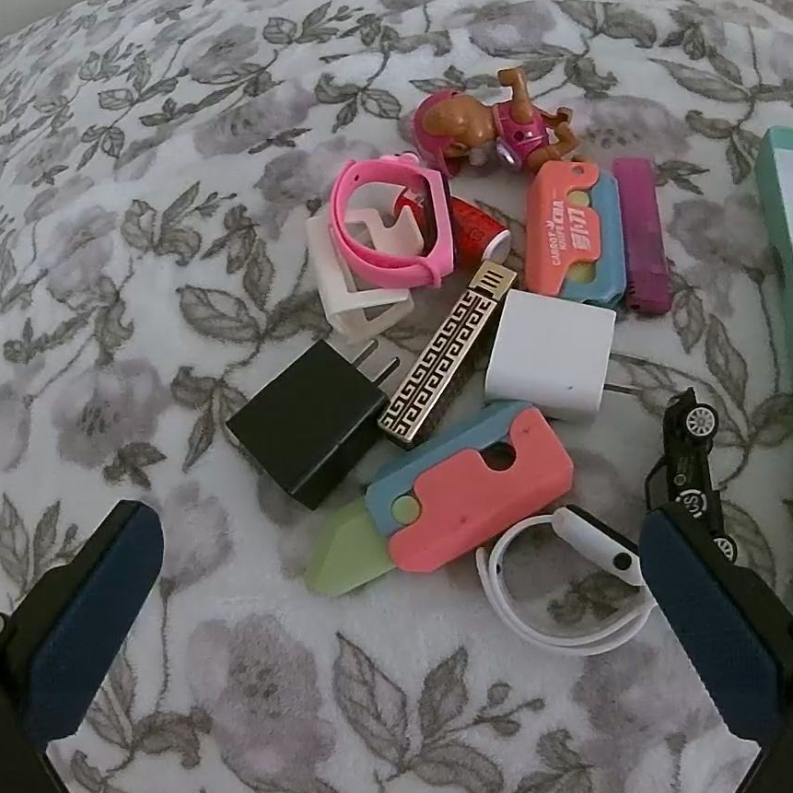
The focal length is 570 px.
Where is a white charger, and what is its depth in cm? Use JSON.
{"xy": [550, 349], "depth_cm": 19.5}
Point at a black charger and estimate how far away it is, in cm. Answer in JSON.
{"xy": [309, 425], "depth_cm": 20.2}
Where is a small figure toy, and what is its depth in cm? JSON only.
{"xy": [458, 129], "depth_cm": 24.1}
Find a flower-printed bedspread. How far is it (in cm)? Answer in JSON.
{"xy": [79, 274], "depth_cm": 30.1}
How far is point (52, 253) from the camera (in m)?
0.317
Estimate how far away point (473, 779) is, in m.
0.156
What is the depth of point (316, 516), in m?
0.213
